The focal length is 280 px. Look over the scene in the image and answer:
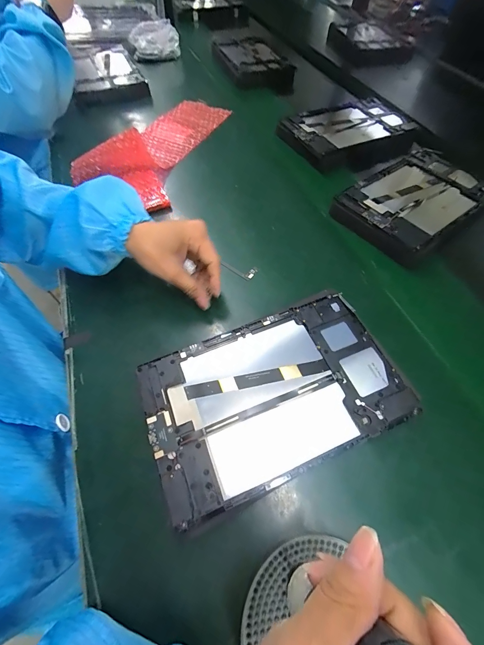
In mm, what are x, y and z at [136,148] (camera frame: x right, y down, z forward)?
(-163, -270, 449)

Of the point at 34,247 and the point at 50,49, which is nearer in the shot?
the point at 34,247

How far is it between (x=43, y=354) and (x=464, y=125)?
105.7 cm

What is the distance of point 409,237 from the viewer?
373 mm

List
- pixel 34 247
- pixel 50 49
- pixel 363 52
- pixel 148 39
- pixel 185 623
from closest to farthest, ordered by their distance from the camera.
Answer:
pixel 185 623
pixel 34 247
pixel 50 49
pixel 148 39
pixel 363 52

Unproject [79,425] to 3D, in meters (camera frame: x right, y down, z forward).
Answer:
(-0.161, 0.103, 0.285)

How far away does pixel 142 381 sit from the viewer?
0.919 ft

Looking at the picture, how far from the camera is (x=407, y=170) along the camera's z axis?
0.460 meters

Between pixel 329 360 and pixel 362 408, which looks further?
pixel 329 360

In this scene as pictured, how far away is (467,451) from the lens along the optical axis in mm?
270

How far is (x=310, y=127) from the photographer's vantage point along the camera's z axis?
543mm

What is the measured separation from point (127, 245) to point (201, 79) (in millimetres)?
733

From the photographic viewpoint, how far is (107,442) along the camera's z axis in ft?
0.918

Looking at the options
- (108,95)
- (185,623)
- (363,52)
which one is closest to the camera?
(185,623)

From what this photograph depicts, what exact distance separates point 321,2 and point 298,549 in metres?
1.830

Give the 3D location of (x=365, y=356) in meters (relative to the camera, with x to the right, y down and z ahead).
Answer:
(0.127, 0.036, 0.283)

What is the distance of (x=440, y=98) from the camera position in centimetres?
70.5

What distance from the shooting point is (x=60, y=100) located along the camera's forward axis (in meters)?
0.536

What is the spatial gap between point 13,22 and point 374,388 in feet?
2.540

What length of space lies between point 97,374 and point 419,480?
34.0 centimetres

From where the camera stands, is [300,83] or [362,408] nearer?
[362,408]

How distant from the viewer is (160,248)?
294mm

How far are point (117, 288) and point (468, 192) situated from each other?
541mm
